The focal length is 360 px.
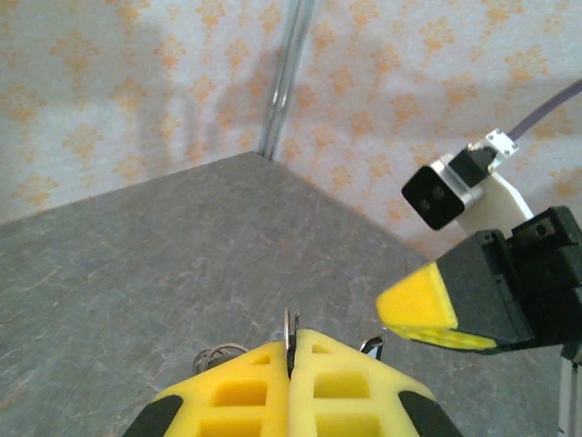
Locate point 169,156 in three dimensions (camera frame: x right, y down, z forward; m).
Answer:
(-0.217, -0.117, 0.663)

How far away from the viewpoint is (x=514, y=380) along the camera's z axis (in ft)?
1.591

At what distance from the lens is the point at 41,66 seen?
0.433 m

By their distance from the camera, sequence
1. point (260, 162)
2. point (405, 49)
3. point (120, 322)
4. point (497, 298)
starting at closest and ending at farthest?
point (497, 298)
point (120, 322)
point (405, 49)
point (260, 162)

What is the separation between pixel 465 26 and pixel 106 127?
575 millimetres

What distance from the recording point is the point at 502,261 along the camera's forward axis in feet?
0.669

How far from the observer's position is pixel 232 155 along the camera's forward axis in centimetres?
80.5

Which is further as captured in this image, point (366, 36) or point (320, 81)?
point (320, 81)

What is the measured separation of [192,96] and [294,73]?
24.4 cm

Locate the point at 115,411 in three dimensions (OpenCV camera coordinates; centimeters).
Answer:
(-16.2, 18.2, 33.5)

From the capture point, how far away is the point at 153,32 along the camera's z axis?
0.517 metres

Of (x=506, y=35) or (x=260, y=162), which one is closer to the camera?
(x=506, y=35)

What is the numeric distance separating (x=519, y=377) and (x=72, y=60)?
28.91 inches

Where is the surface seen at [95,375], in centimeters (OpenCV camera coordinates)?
(-19.2, 15.7, 35.8)

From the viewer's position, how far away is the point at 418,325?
18.4 centimetres

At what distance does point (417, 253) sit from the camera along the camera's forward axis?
2.214ft

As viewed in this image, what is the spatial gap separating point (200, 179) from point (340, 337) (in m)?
0.401

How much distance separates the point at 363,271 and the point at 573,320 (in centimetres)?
42.5

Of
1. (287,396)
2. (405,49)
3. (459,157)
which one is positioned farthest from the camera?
(405,49)

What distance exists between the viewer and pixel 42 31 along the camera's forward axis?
1.363 feet

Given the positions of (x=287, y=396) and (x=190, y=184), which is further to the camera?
(x=190, y=184)

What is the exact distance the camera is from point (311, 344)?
76 mm

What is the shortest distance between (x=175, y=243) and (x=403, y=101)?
0.468 m
